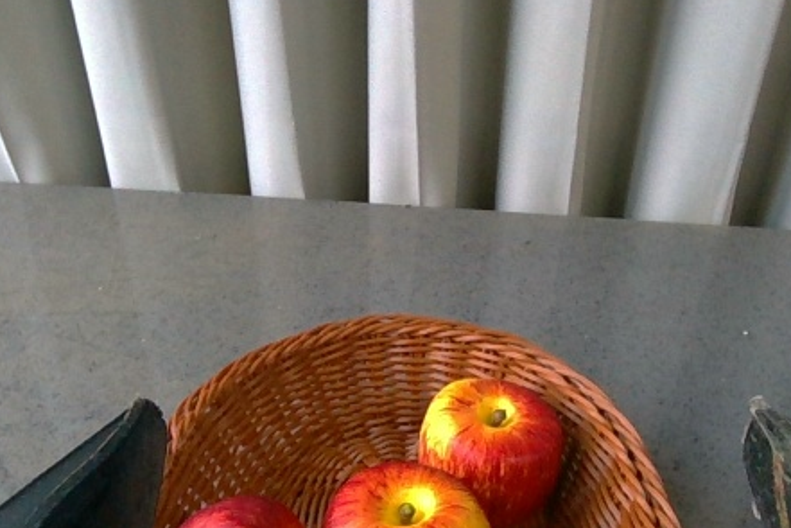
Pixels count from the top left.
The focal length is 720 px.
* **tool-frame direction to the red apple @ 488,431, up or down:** down
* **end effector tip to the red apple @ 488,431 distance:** 24 cm
